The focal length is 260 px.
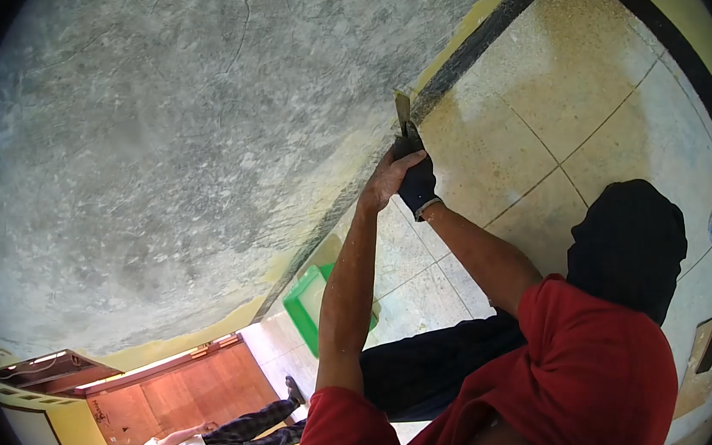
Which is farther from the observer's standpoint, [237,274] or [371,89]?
[237,274]

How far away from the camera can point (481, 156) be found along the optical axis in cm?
53.0

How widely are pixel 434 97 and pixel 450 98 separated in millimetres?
43

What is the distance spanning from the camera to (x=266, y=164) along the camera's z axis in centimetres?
44.3

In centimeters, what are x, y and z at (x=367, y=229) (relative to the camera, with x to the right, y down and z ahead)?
(1.8, 1.0, 41.0)

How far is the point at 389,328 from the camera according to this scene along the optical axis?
0.823 metres

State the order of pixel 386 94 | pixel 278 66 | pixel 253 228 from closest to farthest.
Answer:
pixel 278 66 < pixel 386 94 < pixel 253 228

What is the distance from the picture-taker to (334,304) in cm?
34.7

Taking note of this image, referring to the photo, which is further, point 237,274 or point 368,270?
point 237,274

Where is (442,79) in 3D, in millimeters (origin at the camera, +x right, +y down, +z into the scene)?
(186, -313, 493)

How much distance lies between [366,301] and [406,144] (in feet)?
0.892

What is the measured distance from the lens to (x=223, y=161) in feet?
1.216

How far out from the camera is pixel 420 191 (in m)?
0.425

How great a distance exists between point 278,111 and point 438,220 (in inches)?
11.74

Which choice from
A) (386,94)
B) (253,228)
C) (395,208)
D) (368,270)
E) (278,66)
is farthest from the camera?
(395,208)

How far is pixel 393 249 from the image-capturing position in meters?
0.758

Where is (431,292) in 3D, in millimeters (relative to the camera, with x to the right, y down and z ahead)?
(209, 194, 692)

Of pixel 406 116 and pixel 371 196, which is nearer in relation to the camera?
pixel 371 196

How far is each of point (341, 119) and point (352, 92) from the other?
65 mm

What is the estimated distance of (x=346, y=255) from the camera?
383mm

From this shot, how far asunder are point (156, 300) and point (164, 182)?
494 mm

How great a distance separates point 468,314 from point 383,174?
45.7 centimetres

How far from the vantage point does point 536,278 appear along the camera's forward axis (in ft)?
0.915
